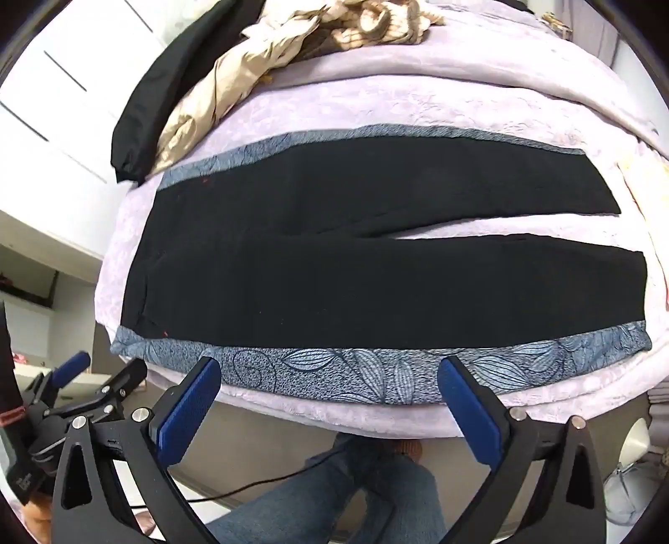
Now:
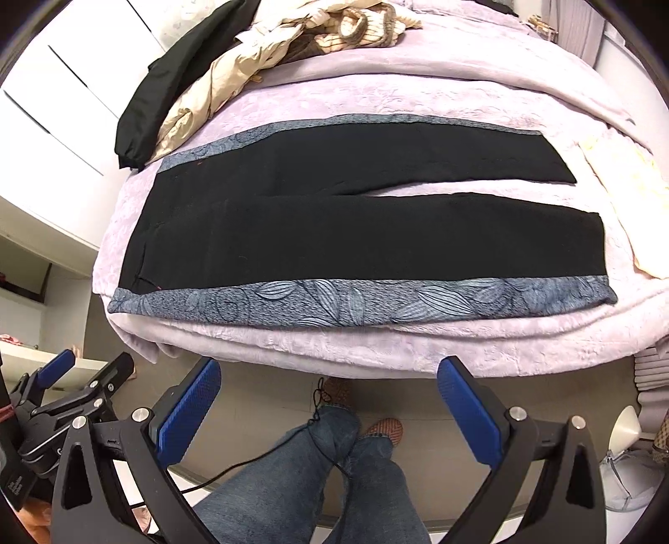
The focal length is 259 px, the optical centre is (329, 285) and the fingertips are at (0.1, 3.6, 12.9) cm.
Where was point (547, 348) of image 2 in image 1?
[585, 403]
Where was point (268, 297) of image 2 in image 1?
[299, 368]
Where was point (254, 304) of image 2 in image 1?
[281, 373]
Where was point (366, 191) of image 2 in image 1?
[411, 227]
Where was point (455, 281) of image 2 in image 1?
[511, 347]
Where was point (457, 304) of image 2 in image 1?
[512, 376]
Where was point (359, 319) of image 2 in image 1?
[408, 398]
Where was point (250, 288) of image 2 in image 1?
[275, 355]
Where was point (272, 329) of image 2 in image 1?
[303, 399]
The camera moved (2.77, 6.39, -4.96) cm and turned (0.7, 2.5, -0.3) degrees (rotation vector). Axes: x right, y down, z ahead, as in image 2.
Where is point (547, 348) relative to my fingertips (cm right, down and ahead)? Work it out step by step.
Match in image 1: (585, 403)
Lens distortion: too large to triangulate
Depth ≈ 21.1 cm
Right of the camera ≈ 25.1 cm
Down from the camera ≈ 7.3 cm
From the fingertips = (right, down, depth) - fingertips = (25.1, 7.3, 21.1) - (0.1, 3.6, 12.9) = (25.0, 3.7, 8.2) cm
Would closing now pinch that exact spot? no
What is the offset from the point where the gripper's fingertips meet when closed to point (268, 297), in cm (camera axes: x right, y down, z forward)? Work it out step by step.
Match in image 1: (299, 368)
Lens distortion: small
Corrected for the turn = (299, 368) rotated by (-0.7, -2.5, 0.3) degrees = (287, 372)
Shift in y = 372 - 297 = 75 px
Pixels from centre = 372 - 285 = 87 px
Depth = (focal length * move down - pixels from centre * move ahead) / shift = (259 * 6.39 - 87 * (-4.96)) / 75 = (1655.01 - (-431.52)) / 75 = 2086.53 / 75 = 27.8 cm
Right of the camera ≈ -6.7 cm
Down from the camera ≈ 1.4 cm
From the fingertips = (right, down, depth) - fingertips = (-6.7, 1.4, 27.8) - (0.1, 3.6, 12.9) = (-6.8, -2.2, 14.9) cm
Would closing now pinch that exact spot? no
